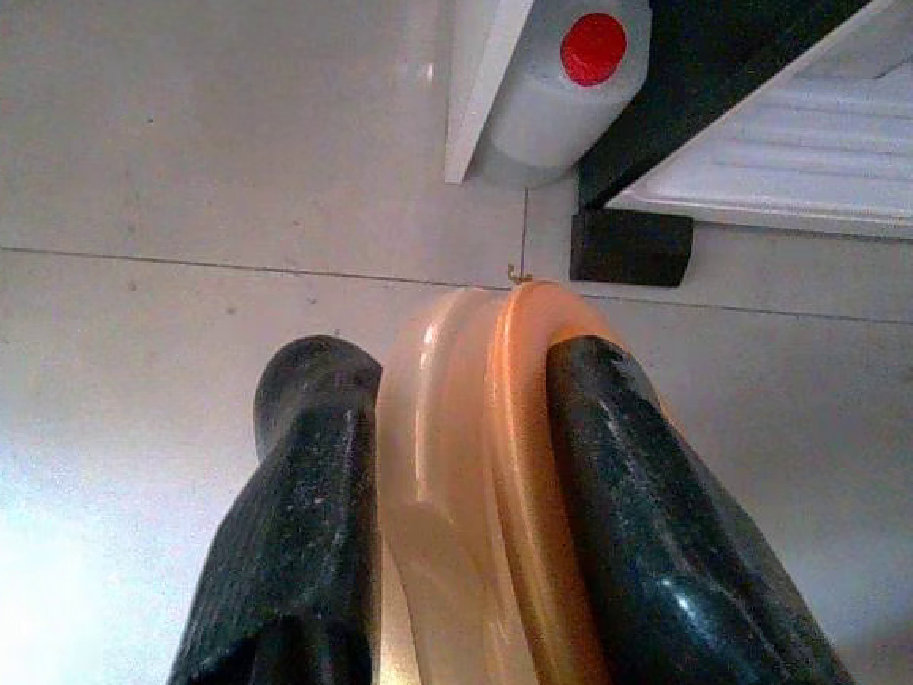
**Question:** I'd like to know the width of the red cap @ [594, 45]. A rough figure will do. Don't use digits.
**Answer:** Four centimetres

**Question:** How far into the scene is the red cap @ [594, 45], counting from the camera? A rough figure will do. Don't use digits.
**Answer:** Forty-six centimetres

